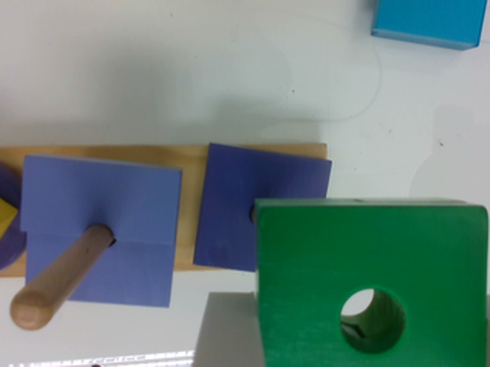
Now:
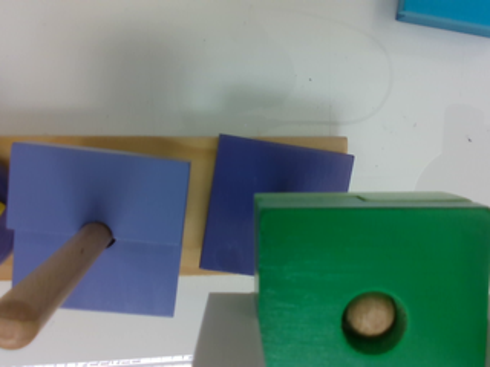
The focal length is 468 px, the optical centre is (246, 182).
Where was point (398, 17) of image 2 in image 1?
[373, 33]
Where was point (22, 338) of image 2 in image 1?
[40, 320]
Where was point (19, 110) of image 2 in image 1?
[28, 123]
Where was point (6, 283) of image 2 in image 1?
[20, 279]
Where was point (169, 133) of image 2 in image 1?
[164, 142]
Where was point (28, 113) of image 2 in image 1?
[36, 125]
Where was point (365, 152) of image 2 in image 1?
[348, 156]
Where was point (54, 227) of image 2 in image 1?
[62, 229]
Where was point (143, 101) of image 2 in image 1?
[140, 113]
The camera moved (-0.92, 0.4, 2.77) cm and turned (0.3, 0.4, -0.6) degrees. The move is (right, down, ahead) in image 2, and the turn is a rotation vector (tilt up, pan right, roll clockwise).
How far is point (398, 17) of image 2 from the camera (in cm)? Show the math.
Match in image 1: (373, 33)
Lens distortion: small
Corrected for the turn = (373, 33) rotated by (-0.3, -0.4, 0.6) degrees = (371, 37)
Shift in x = 371 − 398 = -27 px
Pixels from centre = 371 − 246 = 125 px
Depth = (focal length × move right − pixels from centre × move ahead) ÷ shift = (468 × (-0.92) − 125 × 2.77) ÷ (-27) = (-430.56 − 346.25) ÷ (-27) = -776.81 ÷ (-27) = 28.8 cm
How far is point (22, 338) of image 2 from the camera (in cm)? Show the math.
Match in image 1: (40, 320)
Lens distortion: small
Corrected for the turn = (40, 320) rotated by (-0.3, -0.4, 0.6) degrees = (34, 321)
Shift in y = 321 − 338 = -17 px
Pixels from centre = 321 − 182 = 139 px
Depth = (focal length × move down − pixels from centre × move ahead) ÷ shift = (468 × 0.4 − 139 × 2.77) ÷ (-17) = (187.2 − 385.03) ÷ (-17) = -197.83 ÷ (-17) = 11.6 cm
